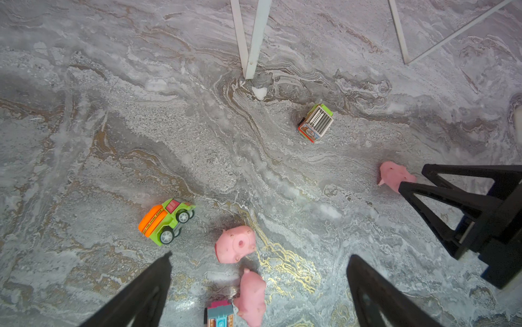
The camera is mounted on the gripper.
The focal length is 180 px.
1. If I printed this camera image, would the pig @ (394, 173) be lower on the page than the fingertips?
No.
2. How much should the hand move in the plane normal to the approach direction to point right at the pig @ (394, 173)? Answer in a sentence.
The sideways and vertical offset from the gripper's axis to the pig @ (394, 173) is 18.6 centimeters right and 4.0 centimeters down.
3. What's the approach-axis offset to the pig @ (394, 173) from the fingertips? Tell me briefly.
Approx. 15.5 centimeters.
